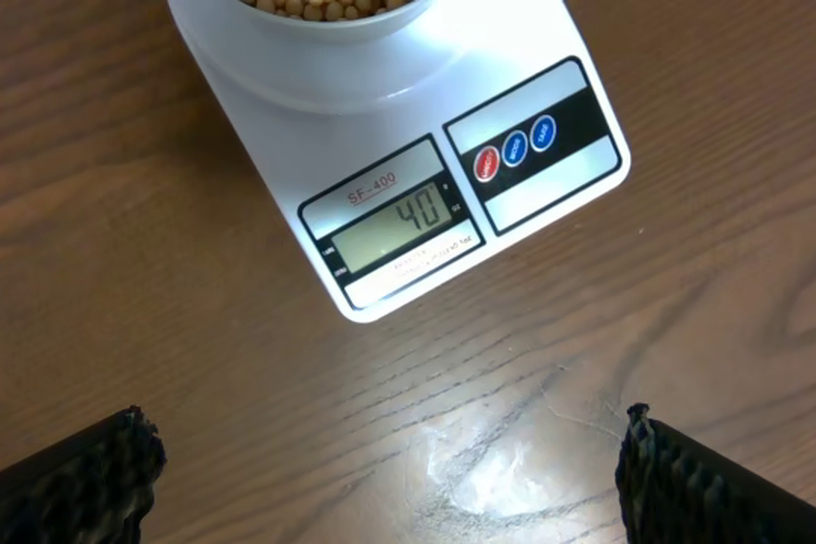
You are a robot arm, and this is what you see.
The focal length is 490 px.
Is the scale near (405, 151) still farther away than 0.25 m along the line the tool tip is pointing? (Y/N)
N
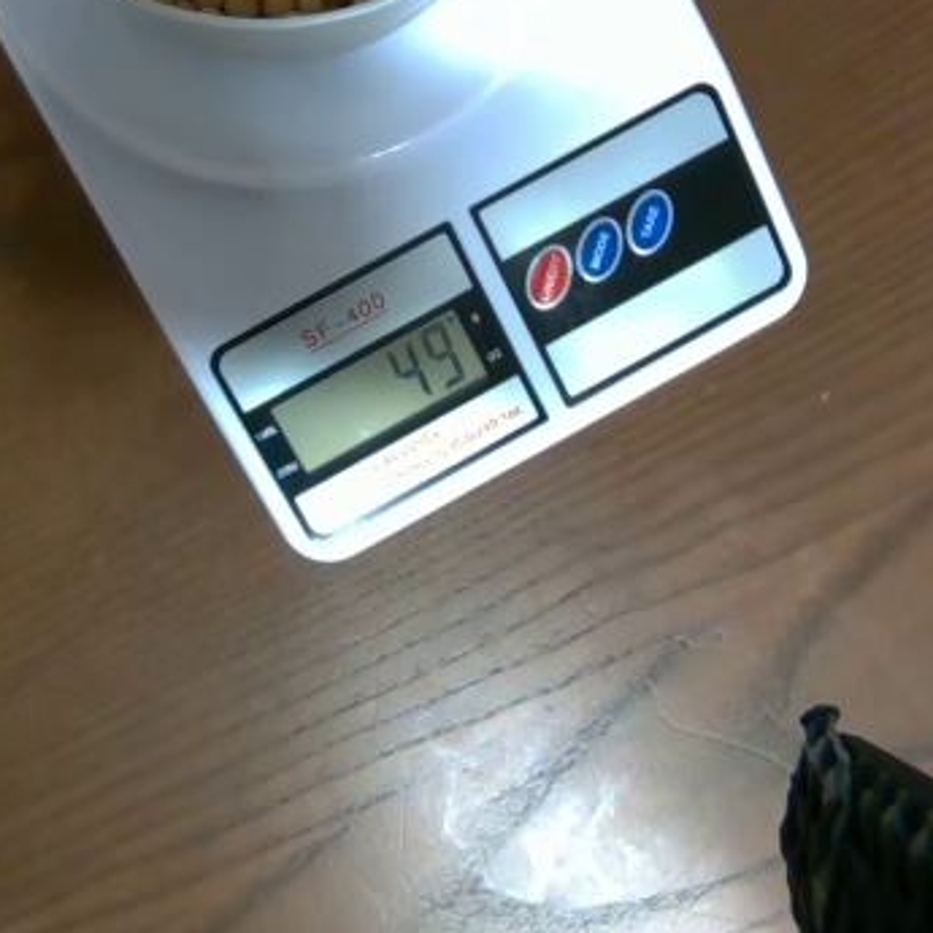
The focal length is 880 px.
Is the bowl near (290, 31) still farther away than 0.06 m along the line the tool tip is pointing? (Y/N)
Y
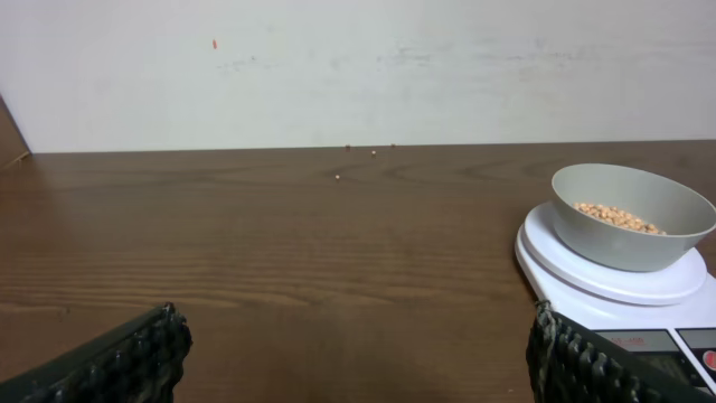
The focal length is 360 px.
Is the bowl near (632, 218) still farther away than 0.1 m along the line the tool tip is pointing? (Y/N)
Y
